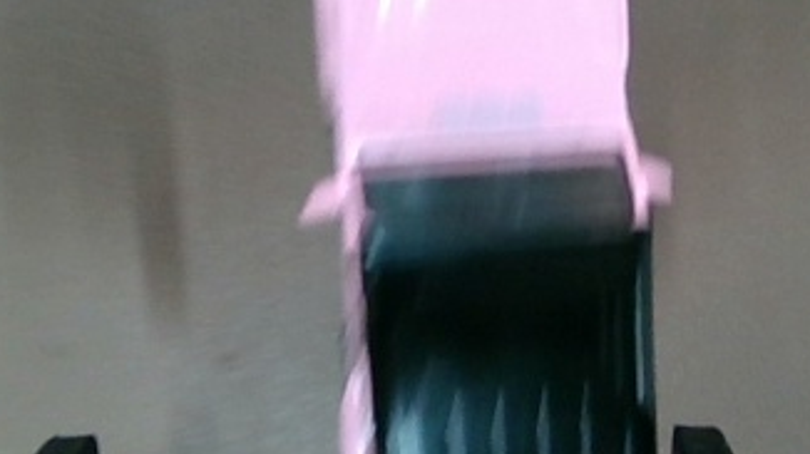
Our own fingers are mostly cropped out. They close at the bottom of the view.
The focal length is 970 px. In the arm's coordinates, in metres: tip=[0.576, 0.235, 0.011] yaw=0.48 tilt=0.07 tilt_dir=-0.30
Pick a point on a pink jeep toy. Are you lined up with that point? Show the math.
Pink jeep toy: pixel (490, 189)
Spot straight below the gripper: (391, 451)
Offset right in the image ≈ 0.015 m
Offset up in the image ≈ 0.051 m
Image right, in the arm's axes = (cos(yaw), sin(yaw)) = (cos(0.48), sin(0.48)) = (0.887, 0.462)
Image up, in the arm's axes = (-sin(yaw), cos(yaw)) = (-0.462, 0.887)
Move = offset right * image right + offset up * image up = 0.015 * (0.887, 0.462) + 0.051 * (-0.462, 0.887) = (-0.010, 0.052) m
Goal = tip + move = (0.576, 0.235) + (-0.010, 0.052) = (0.566, 0.287) m
Distance to move = sqrt((-0.010)^2 + 0.052^2) = 0.053 m
Lined up (within 0.02 m)? 0.053 >= 0.02, so no
